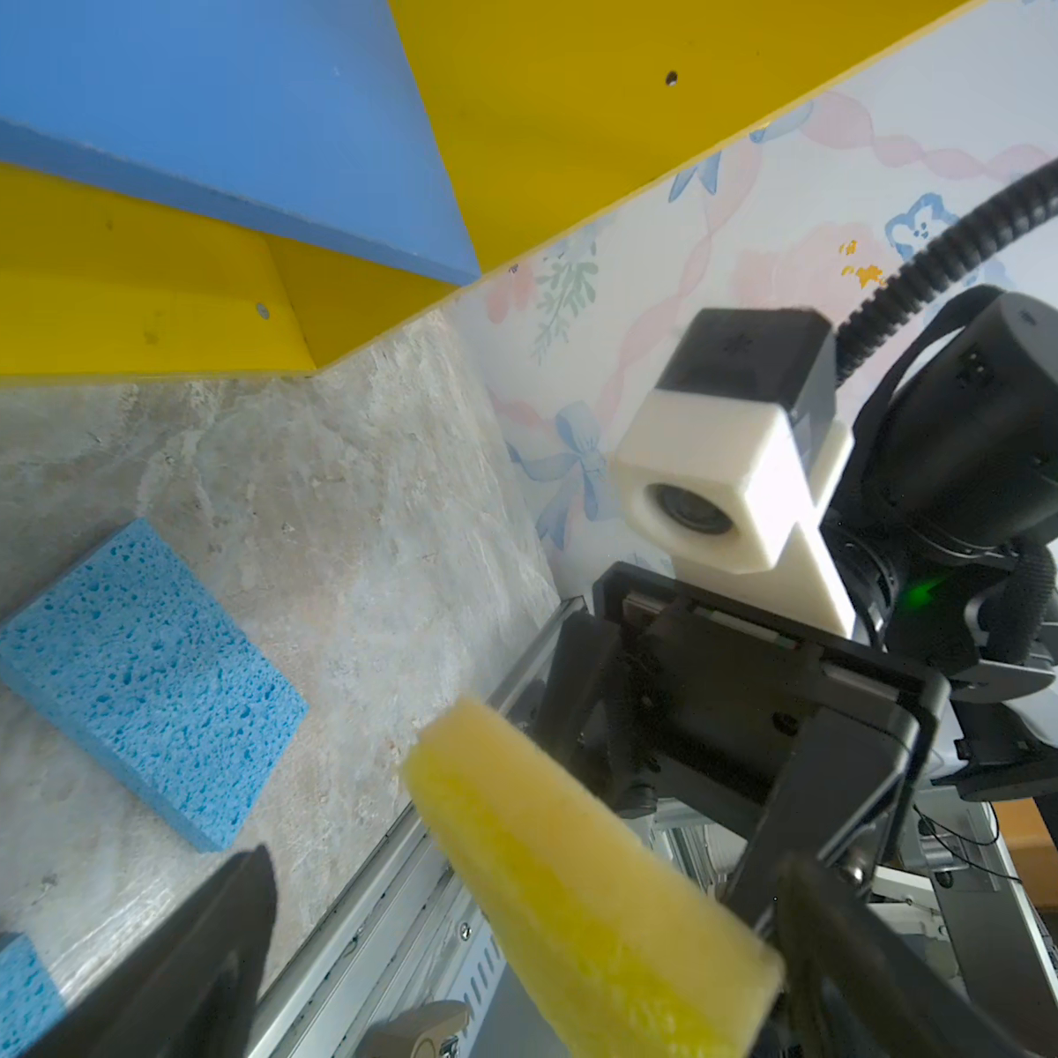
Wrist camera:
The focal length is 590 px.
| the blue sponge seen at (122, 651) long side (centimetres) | 11.9 |
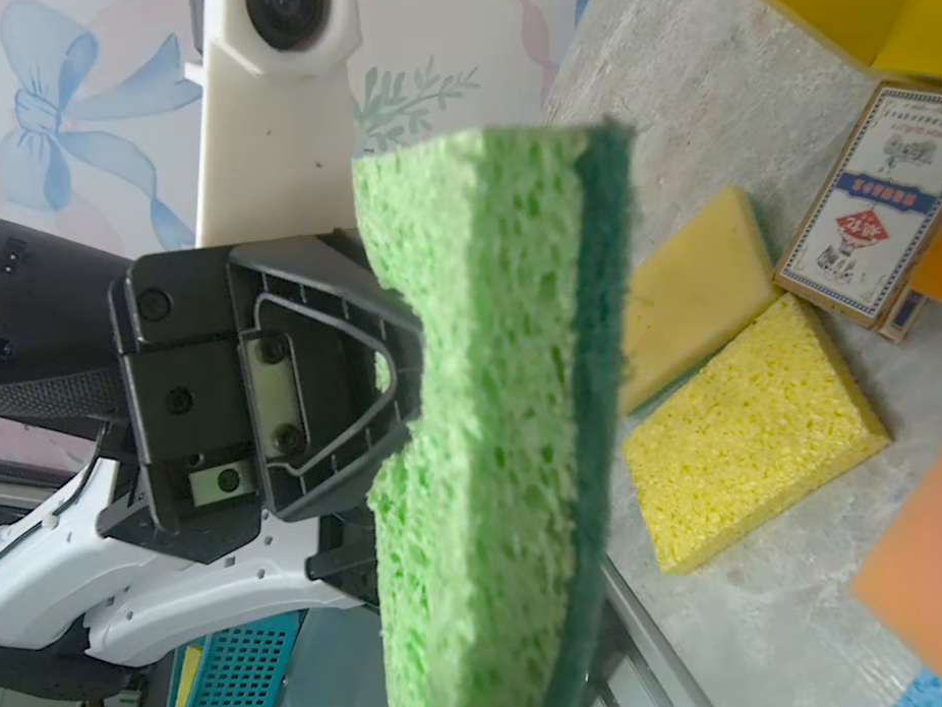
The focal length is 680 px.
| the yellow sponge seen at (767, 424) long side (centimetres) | 12.0 |
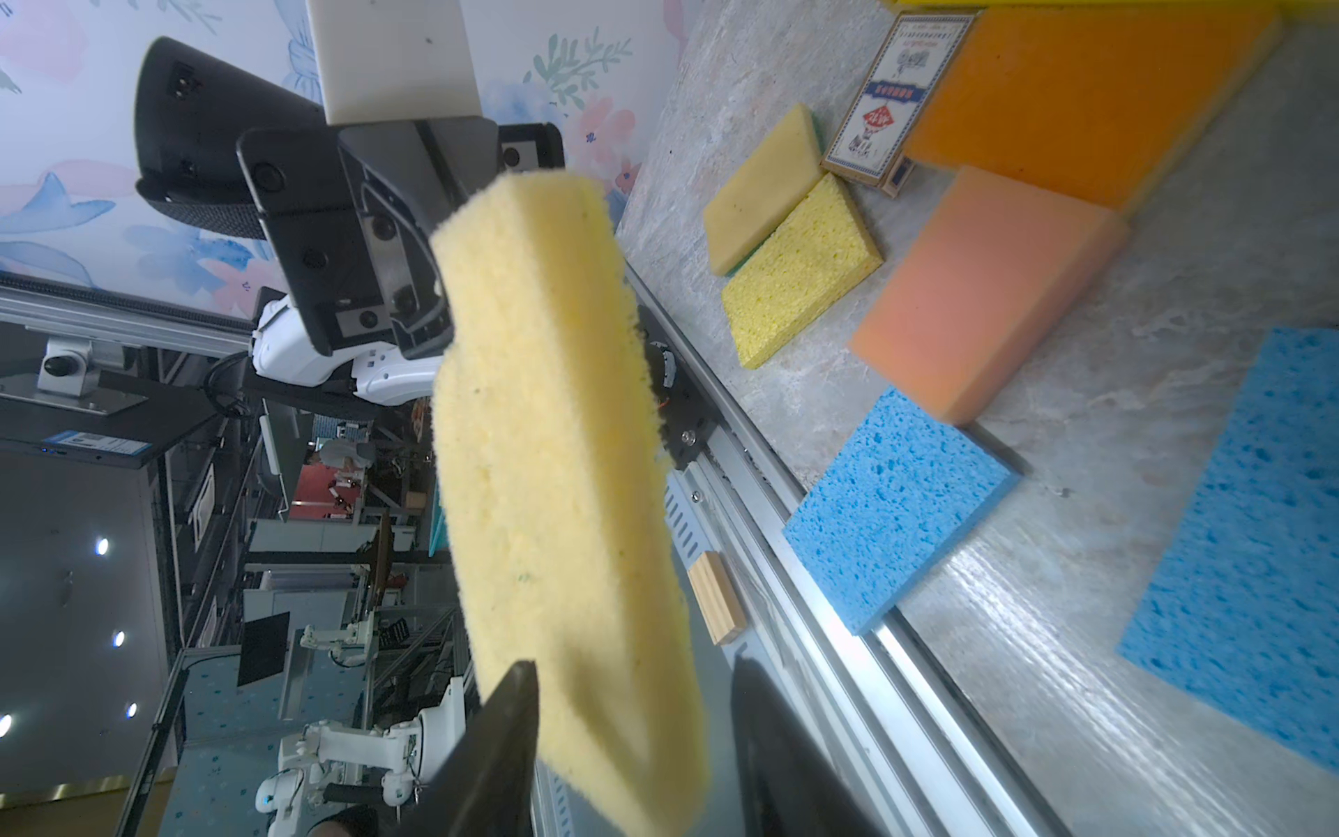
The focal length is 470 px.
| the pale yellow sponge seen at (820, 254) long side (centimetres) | 11.9 |
